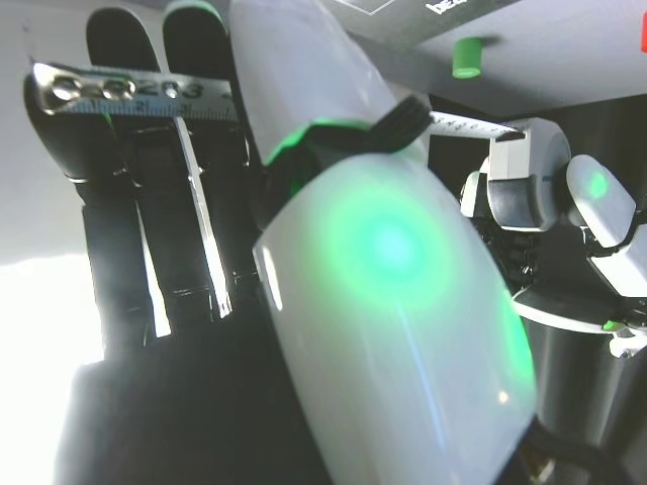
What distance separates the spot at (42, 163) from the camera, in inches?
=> 9.0 in
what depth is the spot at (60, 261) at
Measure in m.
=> 0.250 m
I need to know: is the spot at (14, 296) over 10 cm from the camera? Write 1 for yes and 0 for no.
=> 1
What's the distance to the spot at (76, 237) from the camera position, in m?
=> 0.253 m
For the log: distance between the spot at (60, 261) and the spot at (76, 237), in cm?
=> 2.2 cm
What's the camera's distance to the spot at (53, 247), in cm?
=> 24.5 cm
